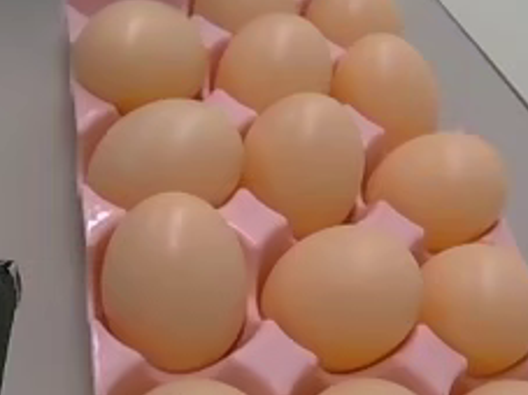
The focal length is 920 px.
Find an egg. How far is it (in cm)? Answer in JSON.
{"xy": [175, 259], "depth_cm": 23.6}
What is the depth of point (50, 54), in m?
0.352
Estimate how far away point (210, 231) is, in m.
0.242
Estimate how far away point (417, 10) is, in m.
0.448
